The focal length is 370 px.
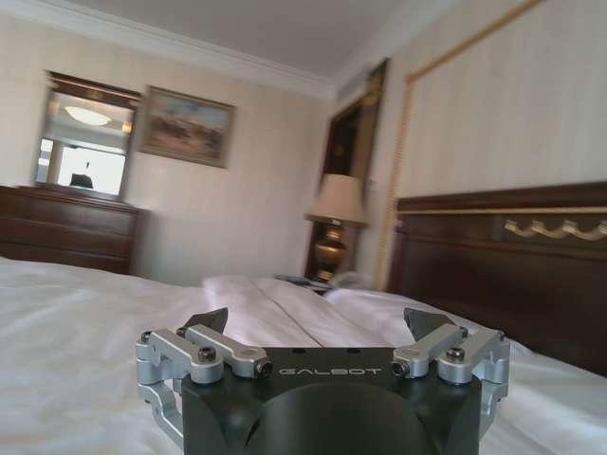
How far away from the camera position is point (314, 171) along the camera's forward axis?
3.722 m

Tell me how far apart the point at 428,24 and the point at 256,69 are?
1806 millimetres

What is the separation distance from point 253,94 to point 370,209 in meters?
1.799

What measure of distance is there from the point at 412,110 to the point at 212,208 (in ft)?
6.601

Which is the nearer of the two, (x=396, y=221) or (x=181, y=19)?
(x=396, y=221)

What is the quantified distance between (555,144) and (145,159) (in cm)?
304.9

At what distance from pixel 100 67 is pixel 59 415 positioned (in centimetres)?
343.5

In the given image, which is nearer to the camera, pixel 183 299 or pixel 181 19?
pixel 183 299

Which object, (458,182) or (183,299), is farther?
(458,182)

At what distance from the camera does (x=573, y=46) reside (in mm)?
1249

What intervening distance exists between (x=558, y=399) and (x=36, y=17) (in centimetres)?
407.7

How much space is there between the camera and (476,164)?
1.600m

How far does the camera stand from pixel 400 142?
227.0 centimetres

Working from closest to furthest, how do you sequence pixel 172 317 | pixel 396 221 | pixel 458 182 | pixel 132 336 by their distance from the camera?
pixel 132 336
pixel 172 317
pixel 458 182
pixel 396 221

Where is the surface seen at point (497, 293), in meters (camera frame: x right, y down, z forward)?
(0.718, 0.231, 1.337)

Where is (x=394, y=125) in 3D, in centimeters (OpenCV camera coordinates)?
(61.2, -67.1, 238.9)

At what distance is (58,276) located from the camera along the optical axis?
1.217m

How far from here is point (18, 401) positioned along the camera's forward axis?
50.5 centimetres

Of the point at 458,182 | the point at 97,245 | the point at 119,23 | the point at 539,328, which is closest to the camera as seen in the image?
the point at 539,328

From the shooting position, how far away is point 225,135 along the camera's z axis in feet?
11.380

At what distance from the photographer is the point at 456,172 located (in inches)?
67.68

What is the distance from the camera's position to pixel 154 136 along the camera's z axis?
3.300 metres

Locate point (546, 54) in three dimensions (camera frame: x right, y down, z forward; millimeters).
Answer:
(907, -642, 1348)
